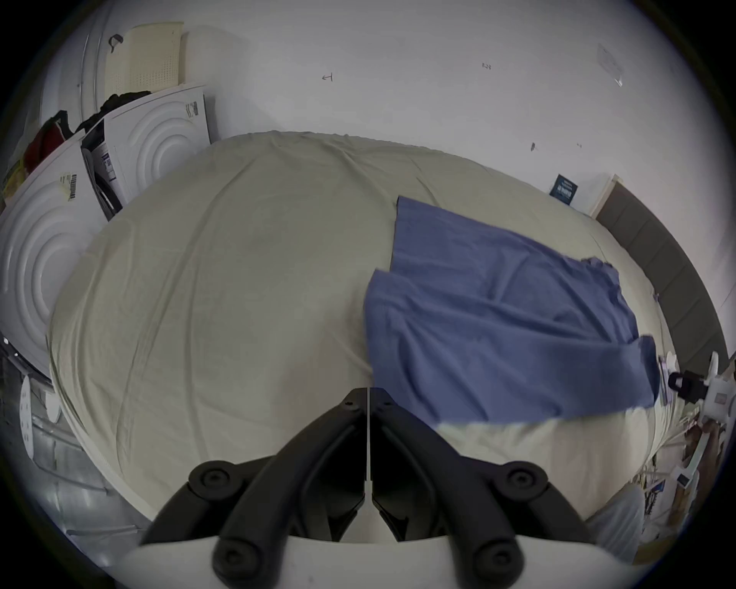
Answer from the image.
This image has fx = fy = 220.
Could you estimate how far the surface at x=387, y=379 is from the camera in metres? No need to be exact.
0.17
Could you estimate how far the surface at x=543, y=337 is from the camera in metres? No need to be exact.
0.22
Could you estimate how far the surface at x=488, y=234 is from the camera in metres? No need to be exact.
0.34
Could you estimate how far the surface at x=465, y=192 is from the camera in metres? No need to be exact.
0.45
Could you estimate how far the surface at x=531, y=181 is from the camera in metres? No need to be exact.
0.82
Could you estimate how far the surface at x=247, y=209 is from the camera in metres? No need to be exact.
0.31
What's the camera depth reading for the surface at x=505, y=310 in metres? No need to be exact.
0.23
